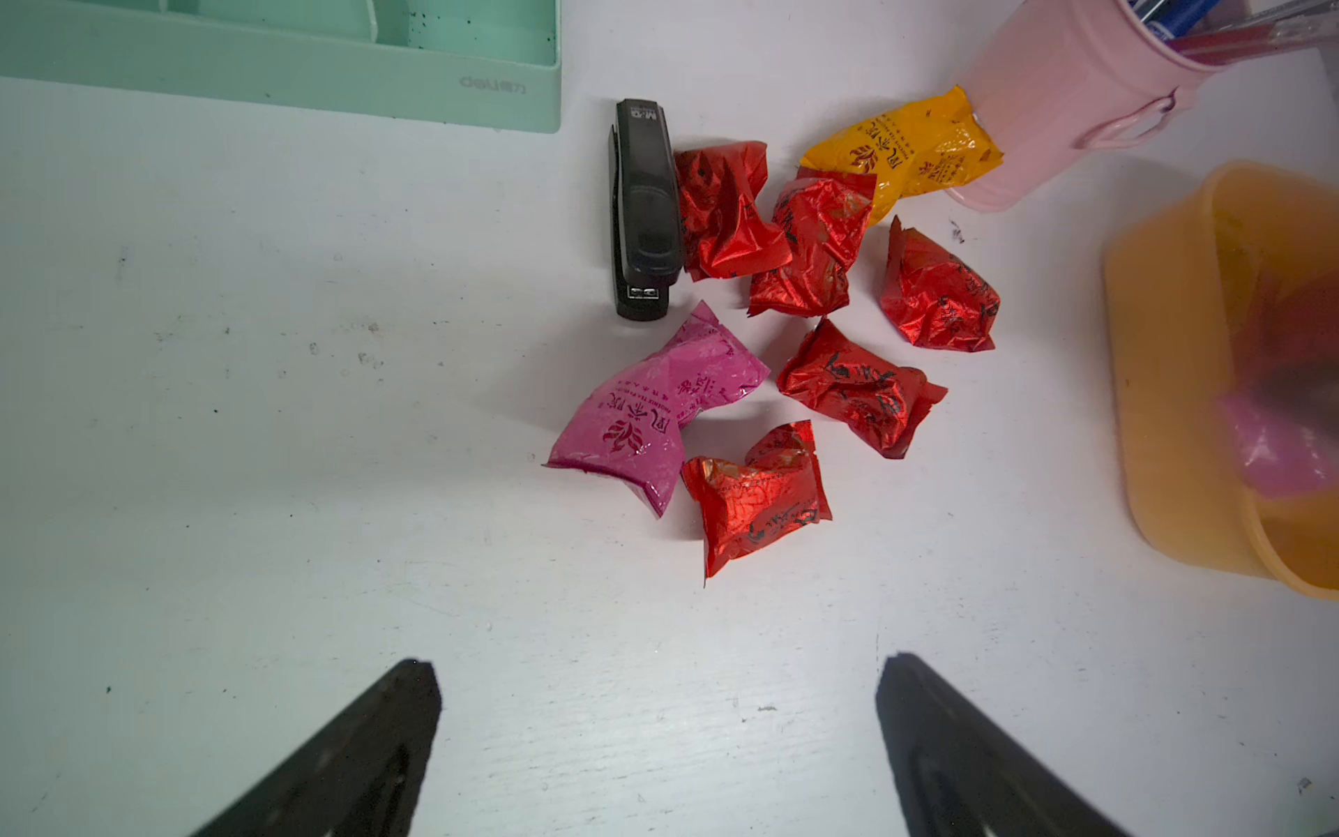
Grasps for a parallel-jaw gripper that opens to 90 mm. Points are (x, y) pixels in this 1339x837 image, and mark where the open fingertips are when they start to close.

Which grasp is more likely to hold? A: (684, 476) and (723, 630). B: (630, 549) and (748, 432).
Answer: B

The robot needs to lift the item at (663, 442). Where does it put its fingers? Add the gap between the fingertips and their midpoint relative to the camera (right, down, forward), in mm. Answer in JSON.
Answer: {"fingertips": [[704, 436], [732, 589]], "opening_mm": 72, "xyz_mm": [27, 46, 234]}

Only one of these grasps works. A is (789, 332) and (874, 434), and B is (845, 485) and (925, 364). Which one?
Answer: B

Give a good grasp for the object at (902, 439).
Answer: [[831, 455], [898, 356]]

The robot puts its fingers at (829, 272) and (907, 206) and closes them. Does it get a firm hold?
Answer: No

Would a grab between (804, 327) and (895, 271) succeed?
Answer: No

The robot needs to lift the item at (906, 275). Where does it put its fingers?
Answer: [[870, 252], [976, 355]]

